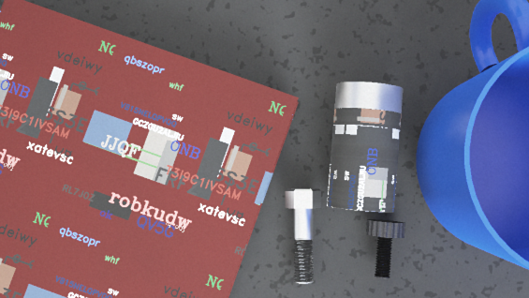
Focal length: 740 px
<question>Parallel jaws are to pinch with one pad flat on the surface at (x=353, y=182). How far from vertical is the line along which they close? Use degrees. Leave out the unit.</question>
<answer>20</answer>
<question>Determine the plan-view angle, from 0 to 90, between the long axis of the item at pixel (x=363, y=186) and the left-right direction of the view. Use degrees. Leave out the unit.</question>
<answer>85</answer>
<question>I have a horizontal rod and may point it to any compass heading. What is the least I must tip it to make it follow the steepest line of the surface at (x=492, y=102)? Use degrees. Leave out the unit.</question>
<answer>0</answer>
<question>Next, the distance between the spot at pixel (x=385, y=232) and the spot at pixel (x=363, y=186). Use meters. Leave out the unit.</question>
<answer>0.029</answer>
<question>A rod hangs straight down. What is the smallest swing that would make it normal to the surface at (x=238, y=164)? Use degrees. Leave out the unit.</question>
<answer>0</answer>
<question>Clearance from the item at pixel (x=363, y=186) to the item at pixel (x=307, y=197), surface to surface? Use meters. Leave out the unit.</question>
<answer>0.004</answer>
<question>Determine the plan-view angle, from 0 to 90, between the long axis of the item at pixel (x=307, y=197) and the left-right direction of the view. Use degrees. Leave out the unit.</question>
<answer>90</answer>
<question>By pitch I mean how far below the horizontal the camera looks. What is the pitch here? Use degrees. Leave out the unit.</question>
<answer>87</answer>
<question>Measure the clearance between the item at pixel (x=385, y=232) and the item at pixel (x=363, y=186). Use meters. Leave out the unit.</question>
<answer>0.005</answer>
